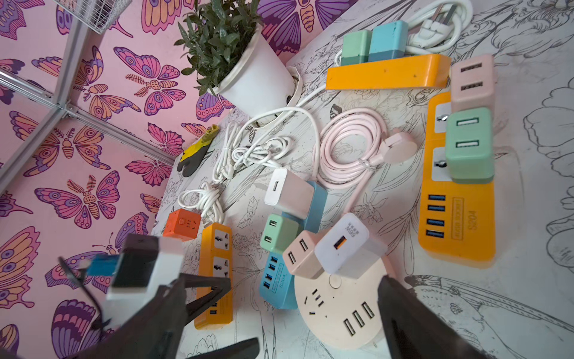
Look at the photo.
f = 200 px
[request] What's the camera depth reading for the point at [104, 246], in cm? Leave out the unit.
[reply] 68.5
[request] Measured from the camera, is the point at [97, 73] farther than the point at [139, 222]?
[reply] No.
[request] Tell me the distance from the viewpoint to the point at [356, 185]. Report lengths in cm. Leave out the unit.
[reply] 27.8
